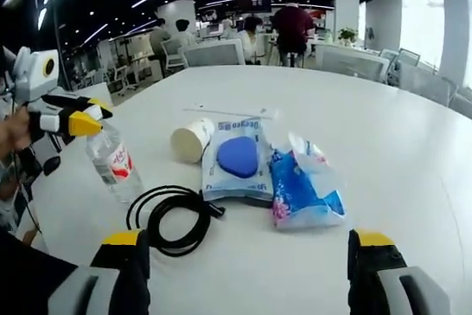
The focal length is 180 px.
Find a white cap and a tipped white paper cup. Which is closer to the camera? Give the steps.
White cap: pixel (97, 112), depth ≈ 19.1 cm
Tipped white paper cup: pixel (192, 139), depth ≈ 32.9 cm
Comparison: 19.1 < 32.9
Answer: white cap
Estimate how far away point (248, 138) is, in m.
0.377
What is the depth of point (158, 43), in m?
2.783
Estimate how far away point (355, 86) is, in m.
0.688
